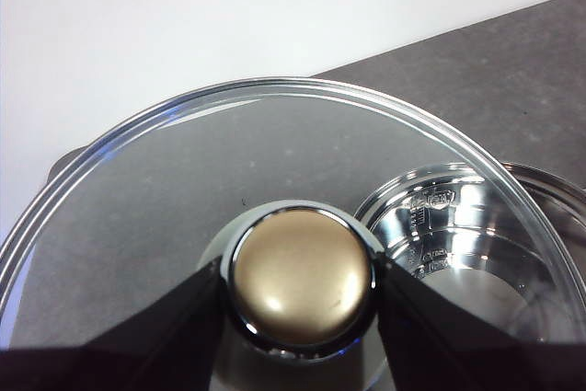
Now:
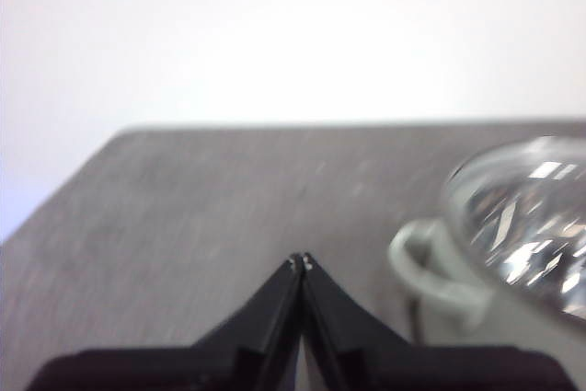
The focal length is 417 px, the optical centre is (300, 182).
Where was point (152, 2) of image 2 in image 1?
[42, 50]
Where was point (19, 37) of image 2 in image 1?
out of view
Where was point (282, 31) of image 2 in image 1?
[182, 40]
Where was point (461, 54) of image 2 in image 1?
[358, 12]
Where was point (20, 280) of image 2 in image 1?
hidden
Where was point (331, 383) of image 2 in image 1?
on the gripper
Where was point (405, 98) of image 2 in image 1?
[318, 65]
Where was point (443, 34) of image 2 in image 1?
out of view
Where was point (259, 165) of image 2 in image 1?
[204, 182]
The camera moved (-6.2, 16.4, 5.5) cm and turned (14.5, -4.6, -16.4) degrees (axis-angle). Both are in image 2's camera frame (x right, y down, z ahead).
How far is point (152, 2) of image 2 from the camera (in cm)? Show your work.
In image 1: (42, 50)
Lens distortion: small
Corrected for the turn = (42, 50) rotated by (-14.5, 4.6, 16.4) degrees = (128, 106)
Shift in y = 106 - 2 = 104 px
Pixels from centre = 106 - 182 = -76 px
Depth = (focal length * move down - pixels from centre * move ahead) / shift = (417 * 16.4 - (-76) * 5.5) / 104 = (6838.8 - (-418)) / 104 = 7256.8 / 104 = 69.8 cm
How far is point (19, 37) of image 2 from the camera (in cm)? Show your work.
In image 1: out of view, so can't triangulate
Depth by eye: about 71.5 cm
